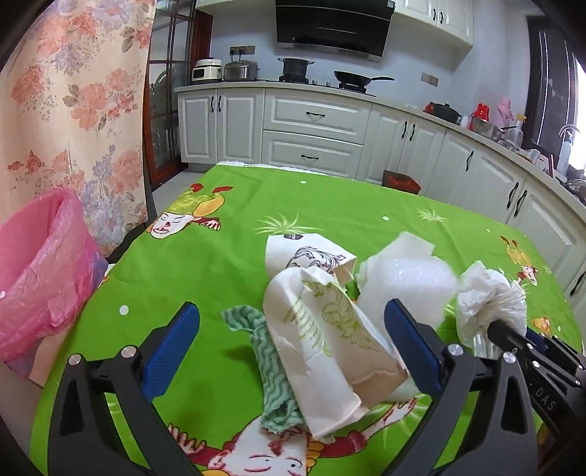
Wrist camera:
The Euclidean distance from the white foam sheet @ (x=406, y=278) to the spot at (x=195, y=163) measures 203.6 centimetres.
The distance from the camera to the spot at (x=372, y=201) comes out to 34.7 centimetres.
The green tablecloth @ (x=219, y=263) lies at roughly 21.5 centimetres from the camera.
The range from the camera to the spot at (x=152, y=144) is 148.2 centimetres.
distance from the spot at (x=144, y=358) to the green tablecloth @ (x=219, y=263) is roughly 15.5 centimetres
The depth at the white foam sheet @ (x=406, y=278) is 10.9 centimetres.
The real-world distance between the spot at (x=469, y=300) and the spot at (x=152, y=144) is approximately 205.2 centimetres.
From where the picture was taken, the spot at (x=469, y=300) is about 13.4 centimetres away.
